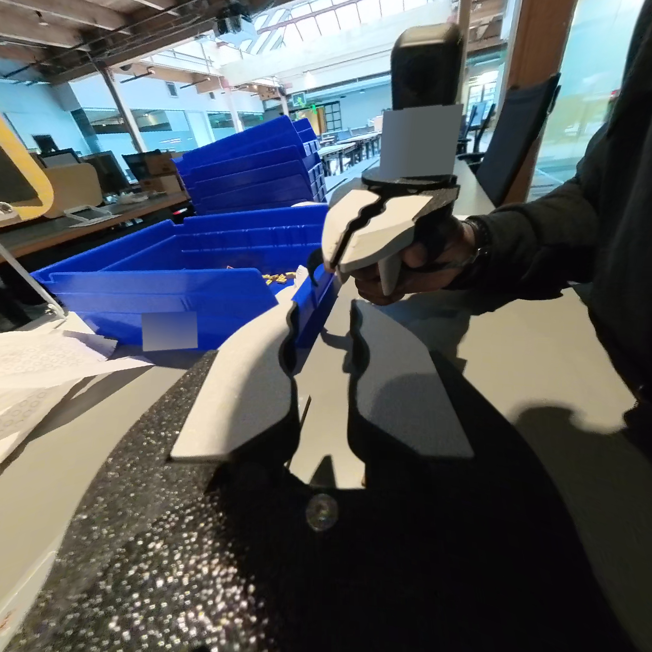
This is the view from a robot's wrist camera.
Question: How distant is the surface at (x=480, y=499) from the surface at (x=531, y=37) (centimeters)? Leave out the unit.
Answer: 172.2

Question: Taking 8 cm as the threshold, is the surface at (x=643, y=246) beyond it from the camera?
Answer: yes

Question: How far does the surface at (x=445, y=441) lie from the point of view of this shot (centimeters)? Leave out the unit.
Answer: 6.5

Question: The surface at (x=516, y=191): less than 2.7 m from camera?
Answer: yes

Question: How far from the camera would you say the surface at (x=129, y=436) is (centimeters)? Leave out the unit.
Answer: 6.5

